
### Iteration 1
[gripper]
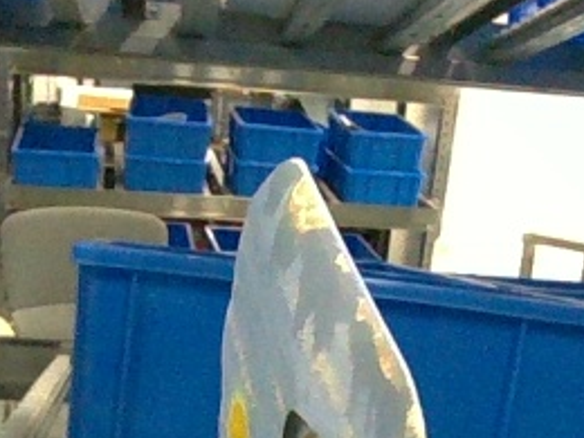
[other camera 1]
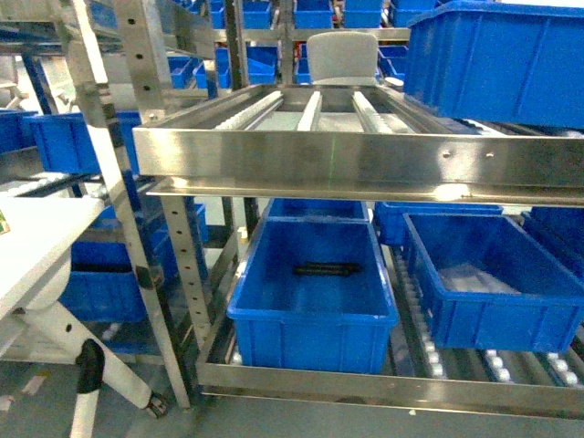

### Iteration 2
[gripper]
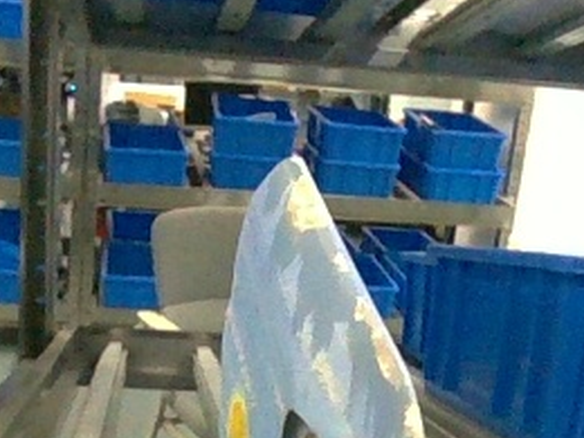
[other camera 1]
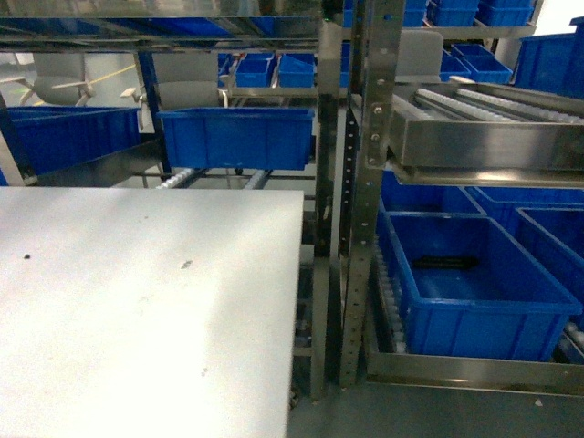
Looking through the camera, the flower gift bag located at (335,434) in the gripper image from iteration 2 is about 83 mm away.
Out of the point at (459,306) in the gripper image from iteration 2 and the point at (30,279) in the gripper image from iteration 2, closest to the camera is the point at (459,306) in the gripper image from iteration 2.
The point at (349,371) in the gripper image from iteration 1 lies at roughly 83 mm from the camera.
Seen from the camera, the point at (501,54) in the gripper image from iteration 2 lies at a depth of 1340 mm.
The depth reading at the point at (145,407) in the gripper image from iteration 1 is 637 mm.
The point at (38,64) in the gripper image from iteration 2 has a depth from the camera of 1143 mm.
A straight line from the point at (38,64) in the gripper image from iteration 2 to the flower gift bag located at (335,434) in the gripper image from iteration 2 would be 1127 mm long.
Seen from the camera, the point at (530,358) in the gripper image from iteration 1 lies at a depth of 673 mm.
